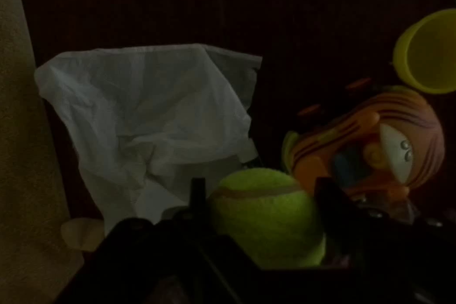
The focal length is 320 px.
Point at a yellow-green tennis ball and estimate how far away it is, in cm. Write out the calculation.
Position in the image: (265, 219)
Edges: (224, 178), (322, 260)
Apparent size = √((322 − 224)² + (260 − 178)²) = 128 px
Physical size ≈ 5.8 cm
Distance = focal length × physical size ÷ apparent size = 320 × 5.8 ÷ 128 = 14.5 cm
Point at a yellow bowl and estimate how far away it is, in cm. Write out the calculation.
Position in the image: (438, 53)
Edges: (436, 12), (436, 94)
Apparent size = 94 − 12 = 82 px
Physical size ≈ 6.1 cm
Distance = focal length × physical size ÷ apparent size = 320 × 6.1 ÷ 82 = 23.8 cm
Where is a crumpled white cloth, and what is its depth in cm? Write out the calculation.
Position in the image: (158, 112)
Edges: (76, 153), (260, 64)
Apparent size = √((260 − 76)² + (153 − 64)²) = 204 px
Physical size ≈ 18.1 cm
Distance = focal length × physical size ÷ apparent size = 320 × 18.1 ÷ 204 = 28.4 cm
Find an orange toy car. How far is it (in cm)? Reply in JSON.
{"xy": [368, 144], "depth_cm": 23.5}
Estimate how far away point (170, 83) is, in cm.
28.2
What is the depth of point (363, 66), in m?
0.274
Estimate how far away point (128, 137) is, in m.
0.291
